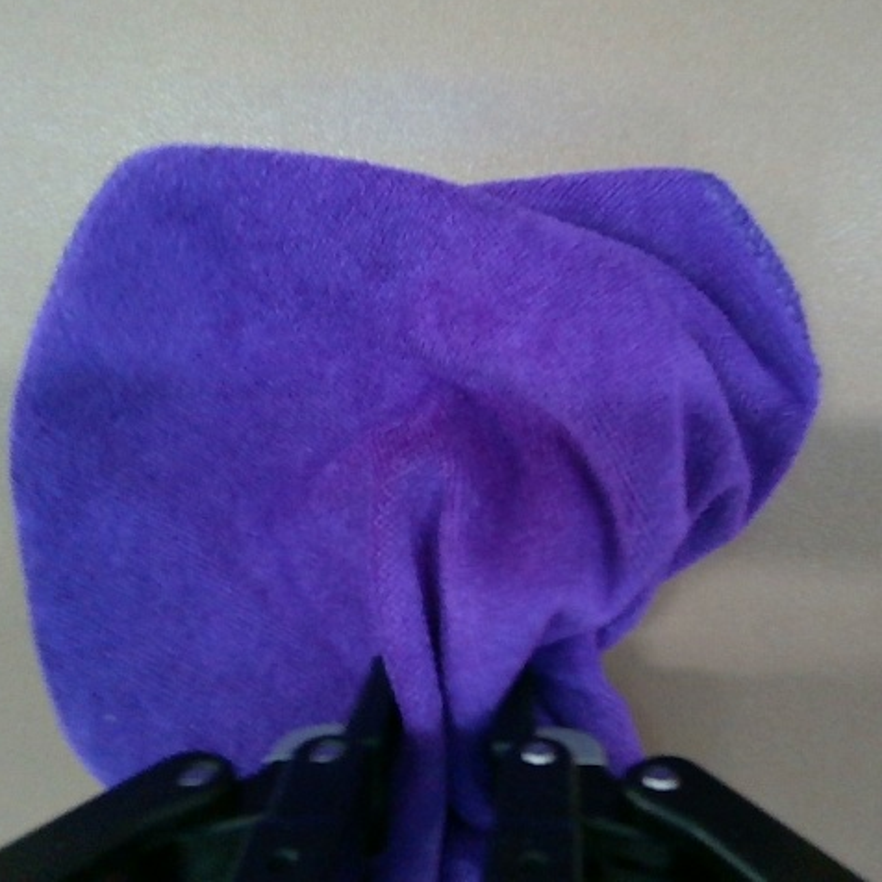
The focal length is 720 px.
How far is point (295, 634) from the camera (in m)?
0.153
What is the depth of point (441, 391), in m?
0.141
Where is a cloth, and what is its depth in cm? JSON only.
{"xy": [404, 440], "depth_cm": 13.8}
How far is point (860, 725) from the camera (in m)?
0.169
